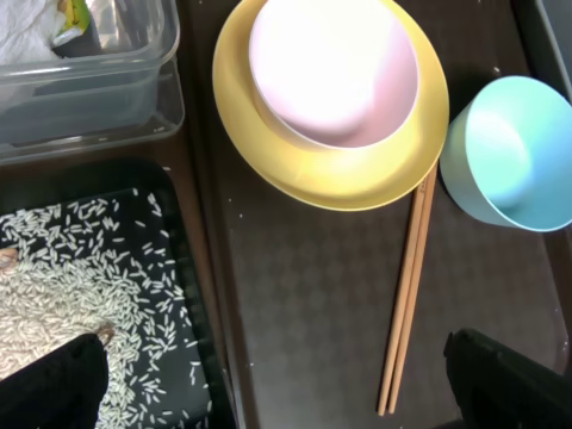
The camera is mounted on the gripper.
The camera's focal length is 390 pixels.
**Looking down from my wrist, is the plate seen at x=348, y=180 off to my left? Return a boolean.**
false

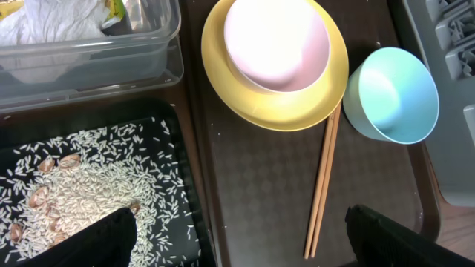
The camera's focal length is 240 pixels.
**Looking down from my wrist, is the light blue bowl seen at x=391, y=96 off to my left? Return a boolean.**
false

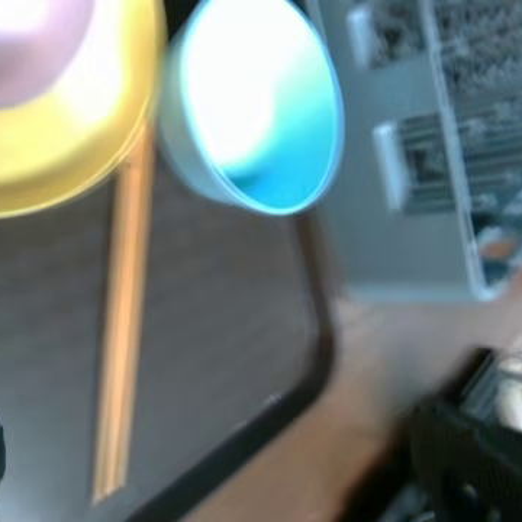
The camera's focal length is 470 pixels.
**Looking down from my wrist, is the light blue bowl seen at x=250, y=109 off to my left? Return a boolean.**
false

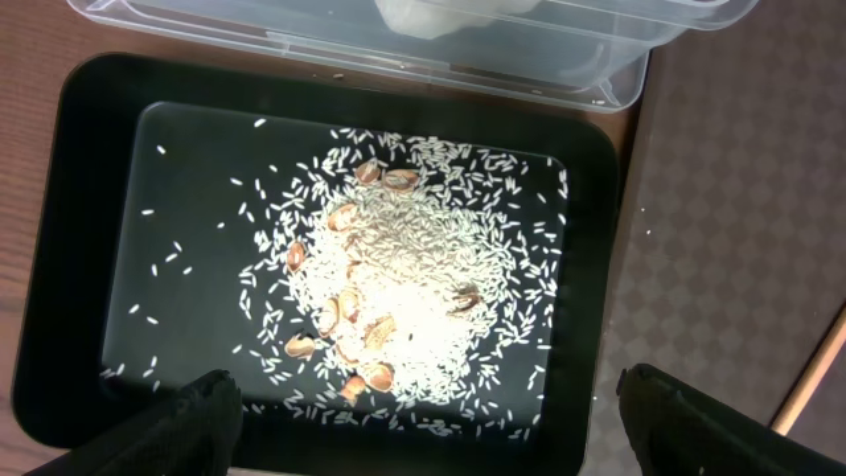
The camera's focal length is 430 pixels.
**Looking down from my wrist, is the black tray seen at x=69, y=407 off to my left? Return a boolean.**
true

